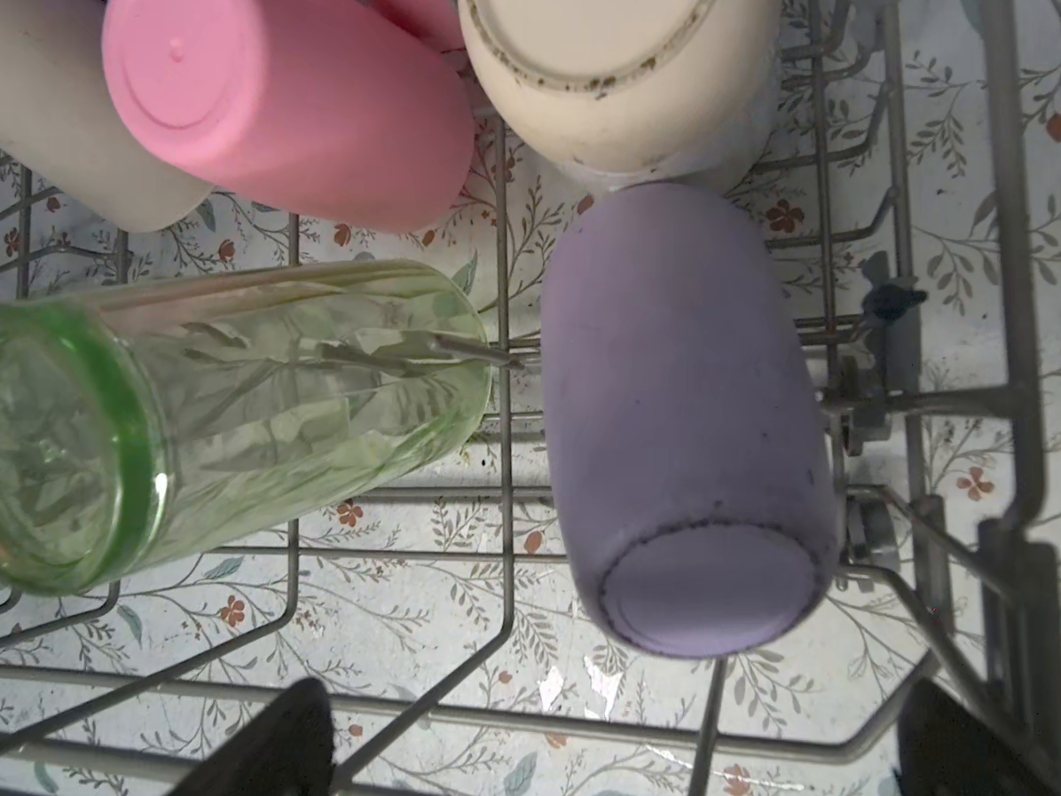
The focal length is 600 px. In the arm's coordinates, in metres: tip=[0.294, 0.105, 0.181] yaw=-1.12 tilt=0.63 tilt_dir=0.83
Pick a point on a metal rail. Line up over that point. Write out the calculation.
Metal rail: pixel (1016, 692)
Going straight down, the gripper lands at: (649, 645)
Gap right in the picture ≈ 0.065 m
Gap up in the picture ≈ 0.001 m
Picture right, in the arm's axes = (cos(yaw), sin(yaw)) = (cos(-1.12), sin(-1.12)) = (0.436, -0.900)
Picture up, in the arm's axes = (-sin(yaw), cos(yaw)) = (0.900, 0.436)
Move = gap right × picture right + gap up × picture up = 0.065 × (0.436, -0.900) + 0.001 × (0.900, 0.436) = (0.029, -0.058) m
Target = tip + move = (0.294, 0.105) + (0.029, -0.058) = (0.323, 0.047) m
Distance to move = √(0.029² + (-0.058)²) = 0.065 m
Lined up already (within 0.02 m)? 0.065 ≥ 0.02, so no
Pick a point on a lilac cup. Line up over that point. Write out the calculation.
Lilac cup: pixel (685, 434)
Going straight down, the gripper lands at: (649, 645)
Gap right in the picture ≈ 0.011 m
Gap up in the picture ≈ 0.040 m
Picture right, in the arm's axes = (cos(yaw), sin(yaw)) = (cos(-1.12), sin(-1.12)) = (0.436, -0.900)
Picture up, in the arm's axes = (-sin(yaw), cos(yaw)) = (0.900, 0.436)
Move = gap right × picture right + gap up × picture up = 0.011 × (0.436, -0.900) + 0.040 × (0.900, 0.436) = (0.041, 0.008) m
Target = tip + move = (0.294, 0.105) + (0.041, 0.008) = (0.335, 0.113) m
Distance to move = √(0.041² + 0.008²) = 0.042 m
Lined up already (within 0.02 m)? 0.042 ≥ 0.02, so no
